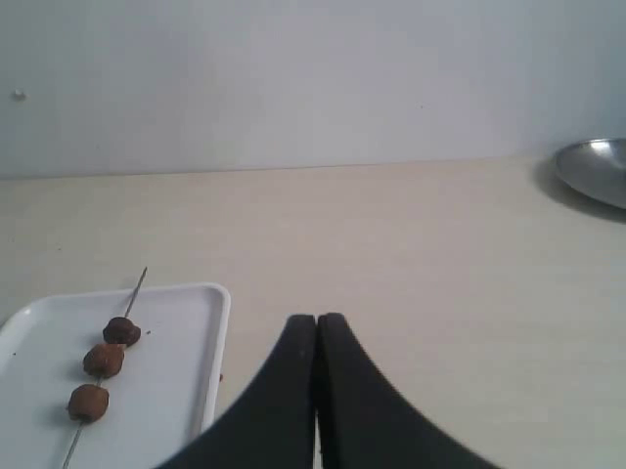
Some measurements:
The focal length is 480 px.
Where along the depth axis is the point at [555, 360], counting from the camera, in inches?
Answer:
Approximately 14.0 inches.
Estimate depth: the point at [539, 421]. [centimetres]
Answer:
I'd estimate 31.3 centimetres.
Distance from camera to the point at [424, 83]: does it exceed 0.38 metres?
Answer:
yes
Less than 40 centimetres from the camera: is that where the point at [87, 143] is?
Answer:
no
